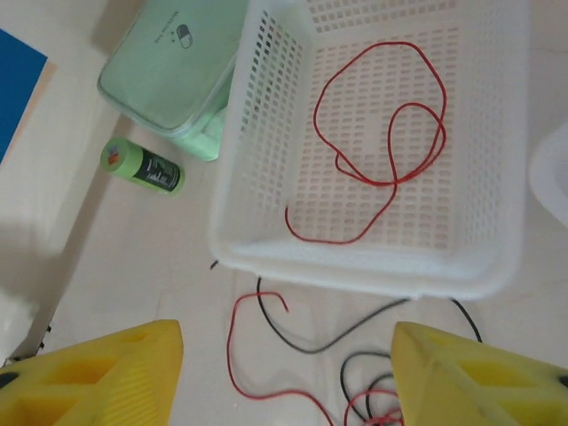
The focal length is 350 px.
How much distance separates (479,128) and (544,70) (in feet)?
0.39

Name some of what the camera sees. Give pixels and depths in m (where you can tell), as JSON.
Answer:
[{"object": "green roll", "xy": [143, 169], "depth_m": 0.449}, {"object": "black strand", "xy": [311, 351]}]

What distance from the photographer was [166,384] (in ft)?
0.28

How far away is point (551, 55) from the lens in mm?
356

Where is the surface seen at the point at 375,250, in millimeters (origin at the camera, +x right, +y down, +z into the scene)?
(99, 40, 369)

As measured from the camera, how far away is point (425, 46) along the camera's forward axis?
1.305 feet

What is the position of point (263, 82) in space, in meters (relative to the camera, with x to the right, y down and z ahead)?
(-0.022, -0.149, 0.397)

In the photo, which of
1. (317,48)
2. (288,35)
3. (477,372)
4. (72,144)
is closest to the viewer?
(477,372)

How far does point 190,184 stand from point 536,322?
43.6 centimetres

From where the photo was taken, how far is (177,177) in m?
0.50

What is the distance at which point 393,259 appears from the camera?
33.6 centimetres

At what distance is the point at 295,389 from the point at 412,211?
0.23m

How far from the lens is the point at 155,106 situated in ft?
1.46

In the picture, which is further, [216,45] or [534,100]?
[216,45]

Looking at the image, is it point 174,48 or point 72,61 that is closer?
point 174,48

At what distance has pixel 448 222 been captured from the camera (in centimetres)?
34.6

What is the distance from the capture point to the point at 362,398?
349mm

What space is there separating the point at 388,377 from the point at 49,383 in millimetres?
343
